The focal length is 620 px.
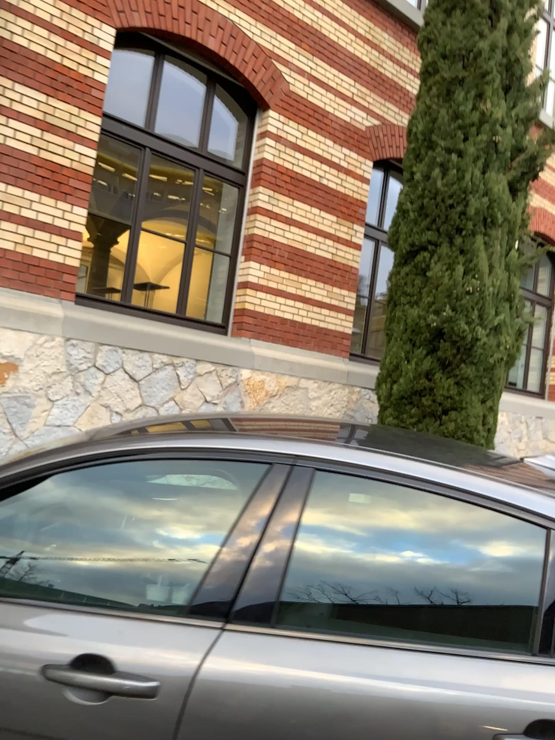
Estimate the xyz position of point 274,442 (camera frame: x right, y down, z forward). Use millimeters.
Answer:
(-5, 202, 1563)

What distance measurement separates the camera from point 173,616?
137cm

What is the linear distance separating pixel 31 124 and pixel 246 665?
4.67 metres

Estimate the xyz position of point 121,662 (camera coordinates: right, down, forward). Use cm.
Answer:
(-32, 63, 130)

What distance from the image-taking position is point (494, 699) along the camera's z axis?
1.22 meters

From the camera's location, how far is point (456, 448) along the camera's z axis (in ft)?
5.46

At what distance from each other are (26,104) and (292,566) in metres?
4.59

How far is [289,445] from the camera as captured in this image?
1542 millimetres

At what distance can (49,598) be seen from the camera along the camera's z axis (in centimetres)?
141

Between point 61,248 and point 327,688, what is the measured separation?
4.43 meters

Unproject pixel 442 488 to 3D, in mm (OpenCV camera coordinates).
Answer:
(393, 300, 1468)

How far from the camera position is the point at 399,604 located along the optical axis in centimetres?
136

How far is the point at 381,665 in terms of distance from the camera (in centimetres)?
126

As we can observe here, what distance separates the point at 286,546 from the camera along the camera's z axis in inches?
57.2

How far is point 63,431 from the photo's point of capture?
485cm

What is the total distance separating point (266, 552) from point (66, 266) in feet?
13.5

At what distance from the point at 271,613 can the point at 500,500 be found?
596 millimetres

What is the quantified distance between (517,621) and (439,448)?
1.49ft
